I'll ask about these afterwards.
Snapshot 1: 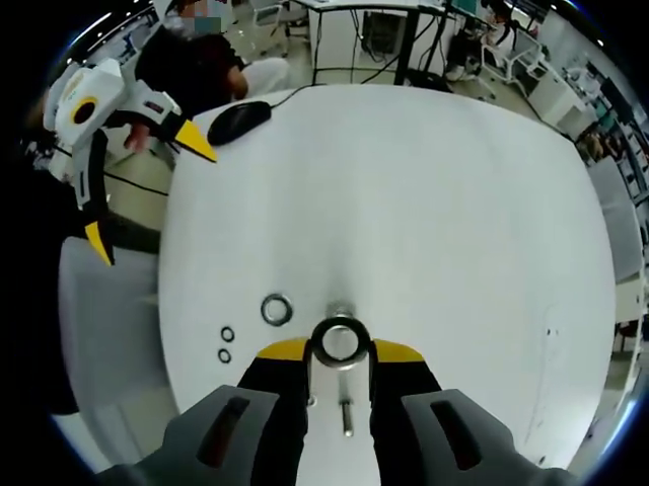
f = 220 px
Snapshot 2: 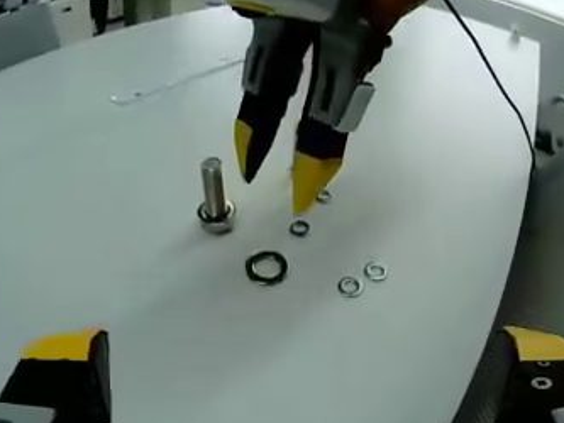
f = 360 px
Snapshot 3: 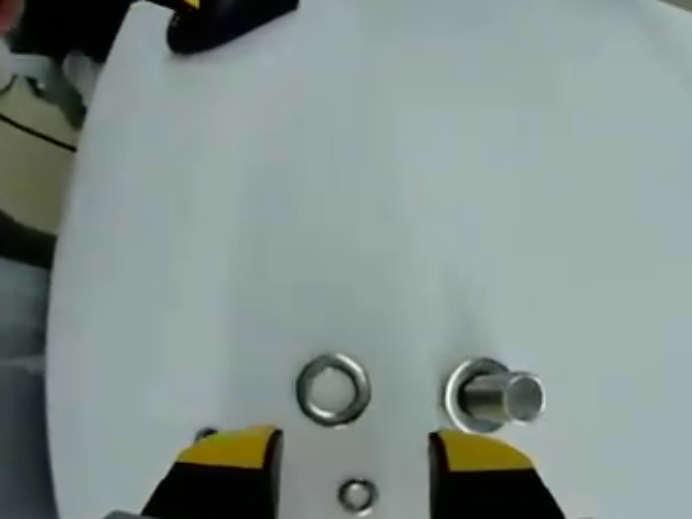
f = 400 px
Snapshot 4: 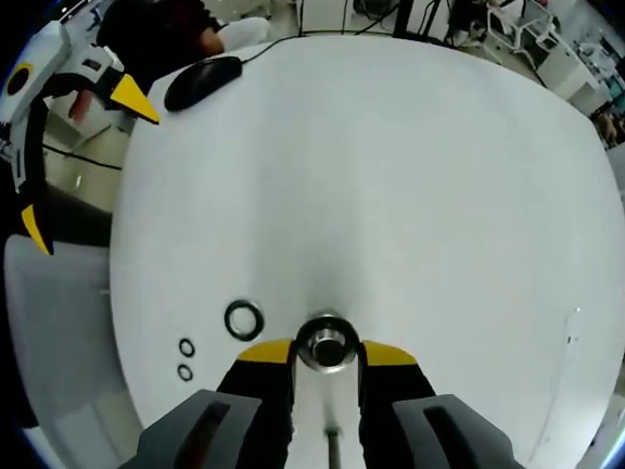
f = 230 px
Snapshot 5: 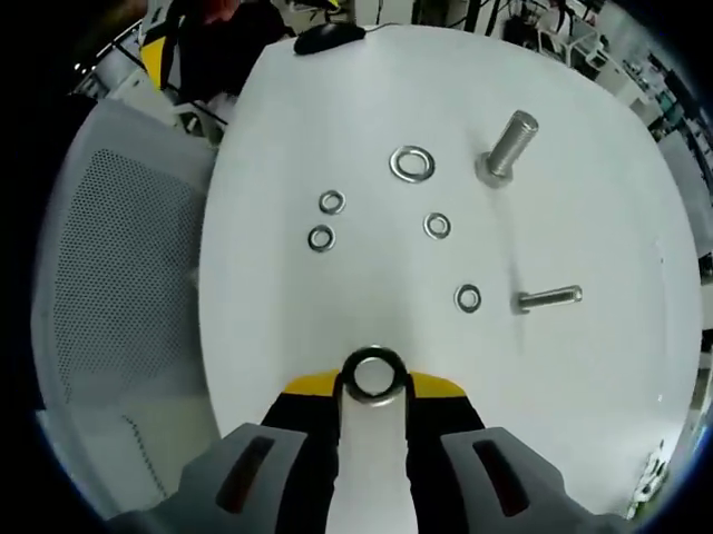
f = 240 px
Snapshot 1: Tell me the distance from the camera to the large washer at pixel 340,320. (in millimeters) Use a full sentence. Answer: The distance between the camera and the large washer at pixel 340,320 comes out to 128 millimetres.
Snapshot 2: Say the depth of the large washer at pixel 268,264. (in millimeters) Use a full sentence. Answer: The distance from the camera to the large washer at pixel 268,264 is 291 millimetres.
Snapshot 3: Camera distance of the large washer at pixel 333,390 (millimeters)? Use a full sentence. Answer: The photo places the large washer at pixel 333,390 at a depth of 183 millimetres.
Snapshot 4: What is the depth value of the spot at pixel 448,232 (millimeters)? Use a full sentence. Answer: The spot at pixel 448,232 lies at roughly 178 millimetres from the camera.
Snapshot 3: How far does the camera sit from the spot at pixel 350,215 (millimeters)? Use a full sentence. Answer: The depth of the spot at pixel 350,215 is 211 millimetres.
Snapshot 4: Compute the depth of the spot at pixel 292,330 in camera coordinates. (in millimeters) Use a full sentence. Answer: The camera is separated from the spot at pixel 292,330 by 170 millimetres.
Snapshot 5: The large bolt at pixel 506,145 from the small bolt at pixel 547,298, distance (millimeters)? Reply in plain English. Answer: Straight-line distance, the large bolt at pixel 506,145 to the small bolt at pixel 547,298: 102 millimetres.
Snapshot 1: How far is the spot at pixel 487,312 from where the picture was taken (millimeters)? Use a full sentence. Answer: The spot at pixel 487,312 is at a depth of 210 millimetres.
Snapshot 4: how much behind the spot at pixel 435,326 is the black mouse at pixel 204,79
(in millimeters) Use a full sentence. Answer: Behind the spot at pixel 435,326, at a greater camera distance, sits the black mouse at pixel 204,79, by 42 millimetres.
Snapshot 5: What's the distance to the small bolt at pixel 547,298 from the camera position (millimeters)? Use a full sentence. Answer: The distance between the lens and the small bolt at pixel 547,298 is 106 millimetres.
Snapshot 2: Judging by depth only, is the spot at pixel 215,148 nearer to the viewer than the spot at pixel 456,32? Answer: Yes.
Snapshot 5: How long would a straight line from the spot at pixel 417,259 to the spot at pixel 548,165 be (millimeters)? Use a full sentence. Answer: The direct distance between the spot at pixel 417,259 and the spot at pixel 548,165 works out to 175 millimetres.
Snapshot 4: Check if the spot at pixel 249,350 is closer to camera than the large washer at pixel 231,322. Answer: Yes.
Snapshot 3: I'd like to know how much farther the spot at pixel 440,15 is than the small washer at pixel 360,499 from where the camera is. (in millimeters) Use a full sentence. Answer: Subtracting the depth of the small washer at pixel 360,499 from that of the spot at pixel 440,15 gives 97 millimetres.
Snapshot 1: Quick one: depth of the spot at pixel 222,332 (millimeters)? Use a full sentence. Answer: The depth of the spot at pixel 222,332 is 210 millimetres.
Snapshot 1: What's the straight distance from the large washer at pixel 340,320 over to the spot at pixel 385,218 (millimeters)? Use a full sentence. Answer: The distance from the large washer at pixel 340,320 to the spot at pixel 385,218 is 148 millimetres.
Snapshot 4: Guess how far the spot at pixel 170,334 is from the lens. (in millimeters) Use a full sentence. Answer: The spot at pixel 170,334 appears at a camera distance of 173 millimetres.
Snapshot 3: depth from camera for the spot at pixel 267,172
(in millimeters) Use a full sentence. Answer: The estimated depth of the spot at pixel 267,172 from the camera is 222 millimetres.
